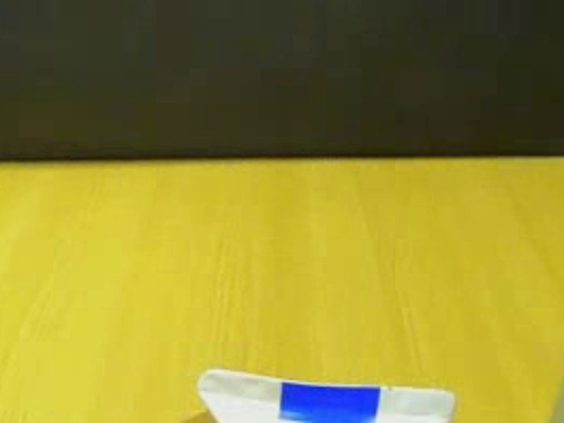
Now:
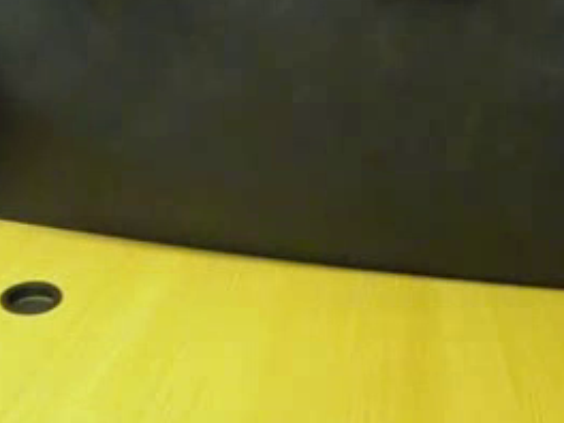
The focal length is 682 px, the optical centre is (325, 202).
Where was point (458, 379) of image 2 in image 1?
[321, 260]
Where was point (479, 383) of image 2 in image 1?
[344, 261]
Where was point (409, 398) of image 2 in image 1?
[272, 283]
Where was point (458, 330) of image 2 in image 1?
[322, 213]
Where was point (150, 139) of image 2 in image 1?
[2, 66]
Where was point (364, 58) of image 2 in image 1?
out of view
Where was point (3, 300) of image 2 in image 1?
out of view
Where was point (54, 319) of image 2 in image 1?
out of view
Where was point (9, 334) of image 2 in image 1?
out of view
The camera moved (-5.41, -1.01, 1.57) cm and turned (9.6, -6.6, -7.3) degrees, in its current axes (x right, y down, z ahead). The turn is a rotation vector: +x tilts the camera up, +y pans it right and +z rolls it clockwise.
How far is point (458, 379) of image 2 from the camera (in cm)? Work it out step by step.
Match in image 1: (321, 260)
Lens distortion: too large to triangulate
Depth by eye ≈ 48.5 cm
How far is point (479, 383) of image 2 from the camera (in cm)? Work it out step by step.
Match in image 1: (344, 261)
Lens distortion: too large to triangulate
Depth by eye ≈ 48.3 cm
